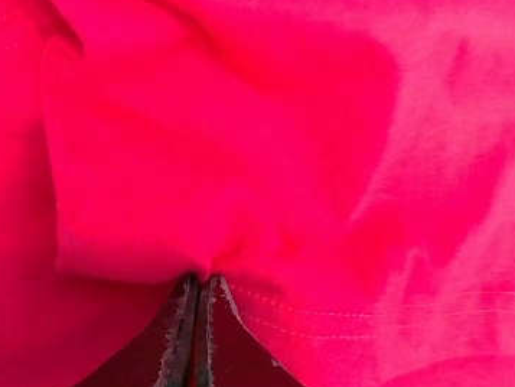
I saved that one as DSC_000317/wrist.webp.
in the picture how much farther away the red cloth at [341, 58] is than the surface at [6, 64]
0.021 m
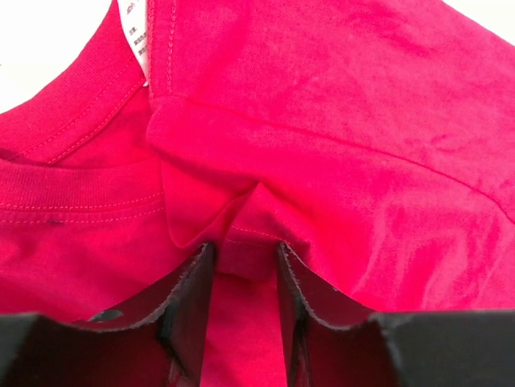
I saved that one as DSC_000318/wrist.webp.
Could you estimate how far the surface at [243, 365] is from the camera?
0.158 m
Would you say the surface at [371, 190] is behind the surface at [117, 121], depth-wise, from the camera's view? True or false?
true
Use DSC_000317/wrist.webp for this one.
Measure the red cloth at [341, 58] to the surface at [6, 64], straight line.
0.086 m
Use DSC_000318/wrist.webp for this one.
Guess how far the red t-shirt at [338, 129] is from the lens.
0.161 m
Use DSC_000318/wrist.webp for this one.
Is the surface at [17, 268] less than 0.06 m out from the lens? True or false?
false
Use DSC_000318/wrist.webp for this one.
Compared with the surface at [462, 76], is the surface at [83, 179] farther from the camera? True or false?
false
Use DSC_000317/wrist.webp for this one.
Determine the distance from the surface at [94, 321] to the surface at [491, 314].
0.133 m
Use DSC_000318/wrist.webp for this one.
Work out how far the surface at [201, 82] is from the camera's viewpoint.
0.133 m
